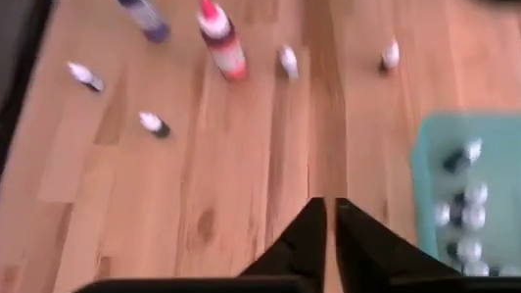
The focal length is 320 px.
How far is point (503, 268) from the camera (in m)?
0.318
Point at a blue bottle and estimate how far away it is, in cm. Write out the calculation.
Position in the image: (138, 7)
Opposite edges: (128, 13), (149, 0)
Size in the image = √((149 - 128)² + (13 - 0)²) = 25 px
True size ≈ 2.9 cm
Depth = focal length × true size / size in the image = 320 × 2.9 / 25 = 37.1 cm
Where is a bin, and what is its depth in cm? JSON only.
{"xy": [517, 155], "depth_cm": 35.3}
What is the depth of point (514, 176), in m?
0.346
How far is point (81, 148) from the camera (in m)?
0.384
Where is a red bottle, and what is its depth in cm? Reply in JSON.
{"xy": [220, 37], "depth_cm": 32.7}
